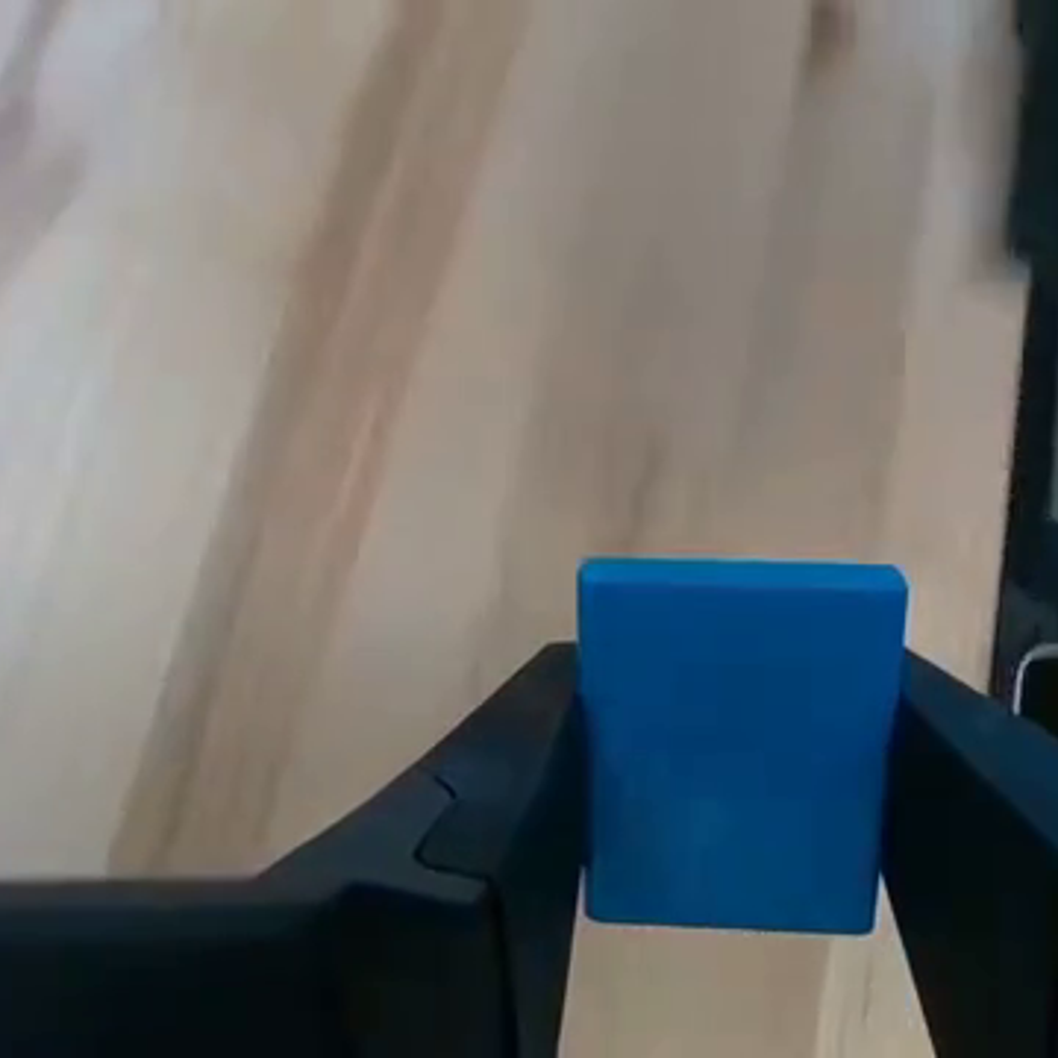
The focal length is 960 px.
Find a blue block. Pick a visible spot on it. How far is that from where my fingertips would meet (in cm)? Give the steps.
Where the fingertips would meet: pixel (719, 704), depth ≈ 11.0 cm
Blue block: pixel (736, 650), depth ≈ 8.6 cm
Ahead = object depth - fingertip depth = 8.6 - 11.0 = -2.4 cm
Right of the fingertips ≈ -0.1 cm
Down from the fingertips ≈ -0.9 cm
Total distance = √(ahead² + right² + down²) = √((-2.4)² + (-0.1)² + (-0.9)²) = 2.6 cm
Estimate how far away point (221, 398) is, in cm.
15.0
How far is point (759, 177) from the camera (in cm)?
21.9
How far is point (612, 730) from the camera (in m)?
0.09
